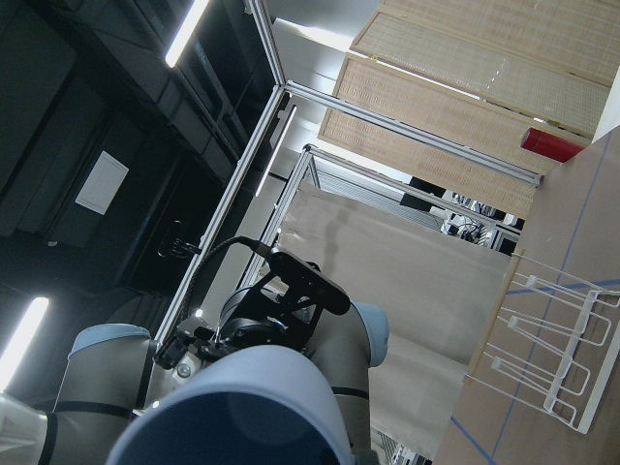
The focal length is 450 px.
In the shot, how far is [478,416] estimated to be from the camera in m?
1.126

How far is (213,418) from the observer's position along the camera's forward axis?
0.197 metres

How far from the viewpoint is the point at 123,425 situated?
69.3 cm

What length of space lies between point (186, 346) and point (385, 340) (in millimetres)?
282

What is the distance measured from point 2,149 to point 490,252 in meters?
2.991

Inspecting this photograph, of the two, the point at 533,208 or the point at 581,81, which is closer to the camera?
the point at 533,208

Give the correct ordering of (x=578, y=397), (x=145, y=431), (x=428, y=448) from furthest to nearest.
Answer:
1. (x=428, y=448)
2. (x=578, y=397)
3. (x=145, y=431)

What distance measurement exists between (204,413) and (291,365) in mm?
55

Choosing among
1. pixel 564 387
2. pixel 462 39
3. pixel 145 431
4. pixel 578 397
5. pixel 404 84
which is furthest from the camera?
pixel 462 39

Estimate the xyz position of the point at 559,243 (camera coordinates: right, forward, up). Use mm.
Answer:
(600, 1074, -31)

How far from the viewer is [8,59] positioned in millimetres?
2691

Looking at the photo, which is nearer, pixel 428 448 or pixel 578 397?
pixel 578 397

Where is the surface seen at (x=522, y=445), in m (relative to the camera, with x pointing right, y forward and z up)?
(0.401, 0.841, -0.405)

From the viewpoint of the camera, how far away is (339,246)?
2.019 m

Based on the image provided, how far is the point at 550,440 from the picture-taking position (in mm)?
756

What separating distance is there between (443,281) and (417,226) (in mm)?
266

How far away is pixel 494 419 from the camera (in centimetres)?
101.9

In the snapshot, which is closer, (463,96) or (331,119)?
(463,96)

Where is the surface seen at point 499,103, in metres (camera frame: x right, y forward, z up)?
(0.792, 1.870, 0.536)

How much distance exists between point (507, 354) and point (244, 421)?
105.1 centimetres

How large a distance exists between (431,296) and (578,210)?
94.9 cm

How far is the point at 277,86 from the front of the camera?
154.2 centimetres

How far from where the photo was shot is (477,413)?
44.97 inches
